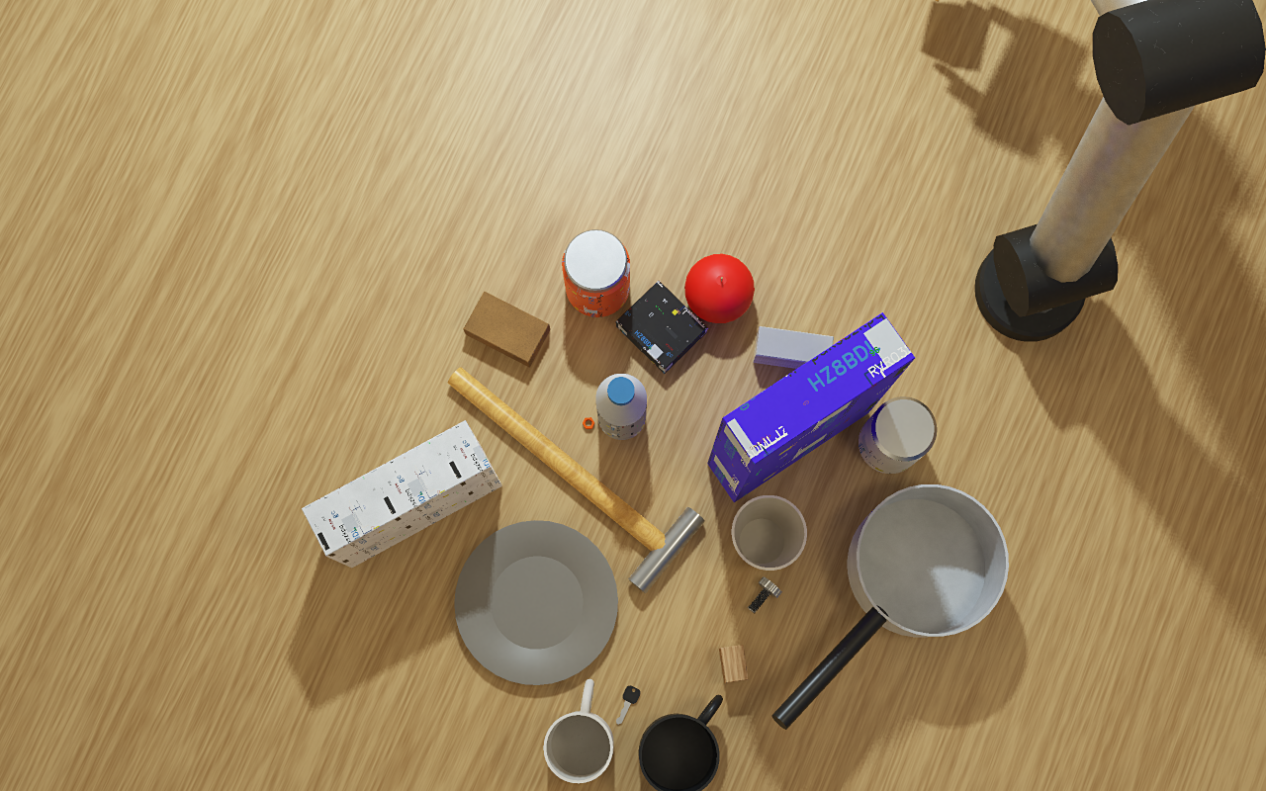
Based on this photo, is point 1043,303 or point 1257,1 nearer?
point 1043,303

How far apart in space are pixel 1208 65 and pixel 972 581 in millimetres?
730

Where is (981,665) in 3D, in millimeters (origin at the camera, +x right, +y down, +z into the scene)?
(405, 315, 1790)

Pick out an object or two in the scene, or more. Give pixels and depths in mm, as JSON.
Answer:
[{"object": "can", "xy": [897, 435], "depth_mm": 1730}, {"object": "box", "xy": [807, 406], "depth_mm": 1532}]

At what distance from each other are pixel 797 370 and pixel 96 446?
86.3 cm

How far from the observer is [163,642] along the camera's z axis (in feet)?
5.885

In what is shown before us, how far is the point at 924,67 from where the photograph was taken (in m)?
1.930

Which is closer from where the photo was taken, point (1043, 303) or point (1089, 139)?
point (1089, 139)

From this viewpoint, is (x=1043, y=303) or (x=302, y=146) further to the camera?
(x=302, y=146)

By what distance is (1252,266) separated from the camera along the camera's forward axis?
74.07 inches

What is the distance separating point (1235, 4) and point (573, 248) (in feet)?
2.505

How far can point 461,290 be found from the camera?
1.875 m

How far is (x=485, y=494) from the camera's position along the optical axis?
1.822 meters

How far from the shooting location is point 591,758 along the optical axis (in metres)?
1.765

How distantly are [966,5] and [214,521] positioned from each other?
1.127 metres

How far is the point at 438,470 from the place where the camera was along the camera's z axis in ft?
5.486

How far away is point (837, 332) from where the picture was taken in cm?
186.5

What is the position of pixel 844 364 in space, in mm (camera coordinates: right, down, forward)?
(211, -31, 1540)
